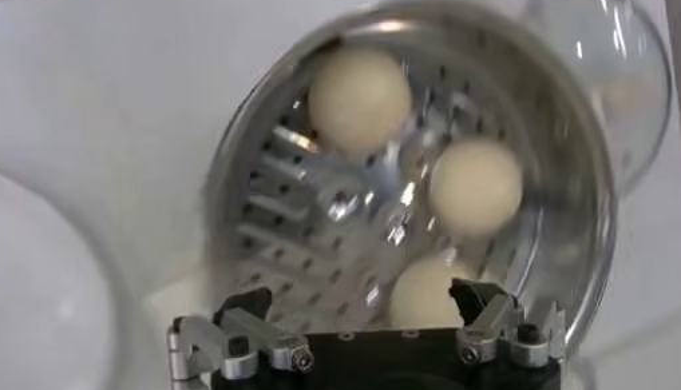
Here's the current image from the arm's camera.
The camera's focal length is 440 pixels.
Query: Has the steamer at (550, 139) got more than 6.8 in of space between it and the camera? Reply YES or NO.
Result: YES
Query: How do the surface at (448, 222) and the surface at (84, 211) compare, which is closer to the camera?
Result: the surface at (448, 222)
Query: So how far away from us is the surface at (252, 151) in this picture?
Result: 12.2 in
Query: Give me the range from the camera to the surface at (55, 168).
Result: 16.2 in
